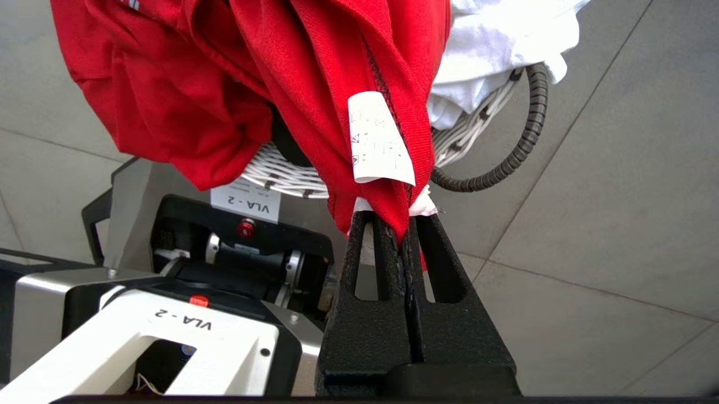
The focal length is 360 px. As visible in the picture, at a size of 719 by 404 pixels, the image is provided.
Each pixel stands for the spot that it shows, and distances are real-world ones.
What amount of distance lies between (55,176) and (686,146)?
135.9cm

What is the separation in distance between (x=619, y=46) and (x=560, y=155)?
200mm

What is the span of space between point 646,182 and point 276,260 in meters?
0.72

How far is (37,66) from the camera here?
0.72 m

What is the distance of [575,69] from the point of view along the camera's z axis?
0.60 metres

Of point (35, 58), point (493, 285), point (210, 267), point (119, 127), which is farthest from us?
point (493, 285)

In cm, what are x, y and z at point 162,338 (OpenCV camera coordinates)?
(-20.7, 14.2, 37.9)

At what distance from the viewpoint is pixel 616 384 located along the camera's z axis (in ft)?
3.67

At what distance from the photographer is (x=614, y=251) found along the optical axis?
2.686 ft

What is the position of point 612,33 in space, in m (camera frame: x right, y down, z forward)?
(0.383, -0.258, 0.561)

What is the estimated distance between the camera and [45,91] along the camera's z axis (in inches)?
29.76

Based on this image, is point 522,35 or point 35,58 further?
point 35,58

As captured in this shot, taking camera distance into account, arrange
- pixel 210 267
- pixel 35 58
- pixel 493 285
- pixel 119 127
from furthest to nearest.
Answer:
pixel 493 285 → pixel 35 58 → pixel 210 267 → pixel 119 127

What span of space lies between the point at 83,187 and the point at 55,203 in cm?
12.5

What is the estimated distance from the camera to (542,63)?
266 millimetres

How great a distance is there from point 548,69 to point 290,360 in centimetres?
36.8

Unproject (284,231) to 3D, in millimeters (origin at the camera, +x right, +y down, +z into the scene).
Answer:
(-119, 45, 562)

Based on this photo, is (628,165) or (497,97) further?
(628,165)

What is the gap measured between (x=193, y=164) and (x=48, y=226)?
0.96 meters

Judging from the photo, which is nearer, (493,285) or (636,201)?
(636,201)

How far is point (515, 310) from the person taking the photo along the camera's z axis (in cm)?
96.9

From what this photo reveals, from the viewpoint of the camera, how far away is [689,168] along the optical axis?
676mm

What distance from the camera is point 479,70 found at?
27.7 centimetres
